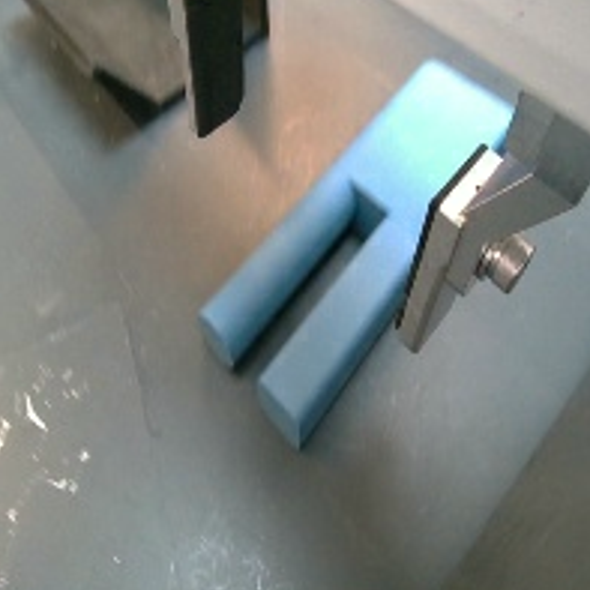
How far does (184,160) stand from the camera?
9.08 inches

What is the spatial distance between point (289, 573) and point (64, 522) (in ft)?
0.254

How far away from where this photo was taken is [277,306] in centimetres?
18.1

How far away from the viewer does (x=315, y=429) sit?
0.562ft

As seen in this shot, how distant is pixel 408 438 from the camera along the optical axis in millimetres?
170

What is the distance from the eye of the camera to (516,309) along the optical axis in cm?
19.3

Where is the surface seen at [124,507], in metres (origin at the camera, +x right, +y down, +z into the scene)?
(-0.059, 0.055, 0.159)

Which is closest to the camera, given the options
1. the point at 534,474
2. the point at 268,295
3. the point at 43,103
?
the point at 534,474

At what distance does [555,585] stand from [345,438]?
0.070m

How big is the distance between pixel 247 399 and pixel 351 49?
0.171 meters

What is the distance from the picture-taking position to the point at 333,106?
0.812 feet

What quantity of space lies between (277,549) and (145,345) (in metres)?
0.079

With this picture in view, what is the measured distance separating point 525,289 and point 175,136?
0.173 metres

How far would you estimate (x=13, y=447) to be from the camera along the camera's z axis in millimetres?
167

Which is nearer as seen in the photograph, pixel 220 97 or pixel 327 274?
pixel 220 97

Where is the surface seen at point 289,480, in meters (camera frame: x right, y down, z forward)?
(-0.002, 0.049, 0.163)

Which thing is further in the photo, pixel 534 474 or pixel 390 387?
pixel 390 387

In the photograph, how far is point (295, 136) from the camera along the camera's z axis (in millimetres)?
238

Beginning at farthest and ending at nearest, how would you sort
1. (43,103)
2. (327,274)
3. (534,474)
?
(43,103)
(327,274)
(534,474)

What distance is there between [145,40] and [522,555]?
0.841ft

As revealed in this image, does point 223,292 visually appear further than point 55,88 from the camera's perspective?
No

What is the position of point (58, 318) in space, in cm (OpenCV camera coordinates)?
(-9.9, 0.8, 19.1)

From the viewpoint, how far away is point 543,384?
0.179 meters
